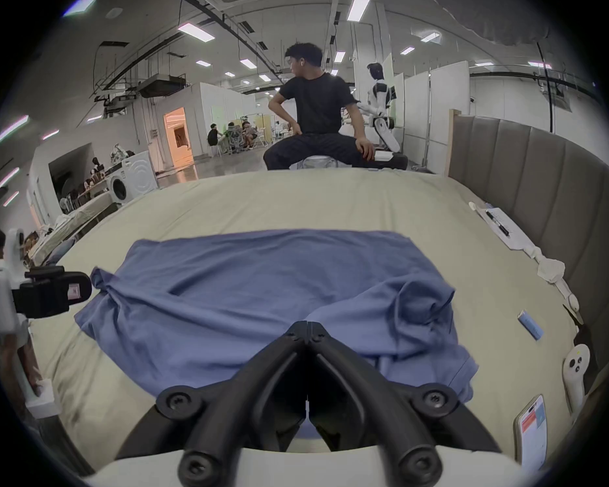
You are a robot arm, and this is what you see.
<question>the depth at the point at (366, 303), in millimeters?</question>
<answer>It's roughly 198 millimeters from the lens.</answer>
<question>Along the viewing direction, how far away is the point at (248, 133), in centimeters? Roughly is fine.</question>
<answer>Maybe 553 centimeters.</answer>
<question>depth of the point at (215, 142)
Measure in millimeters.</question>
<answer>Depth: 5246 millimeters.</answer>
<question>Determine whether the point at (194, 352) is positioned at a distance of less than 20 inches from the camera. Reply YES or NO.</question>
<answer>YES</answer>
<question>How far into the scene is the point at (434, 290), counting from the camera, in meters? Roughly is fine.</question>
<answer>About 0.17 meters from the camera.</answer>
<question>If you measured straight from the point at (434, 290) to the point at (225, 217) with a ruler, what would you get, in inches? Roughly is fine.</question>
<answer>19 inches or so.</answer>
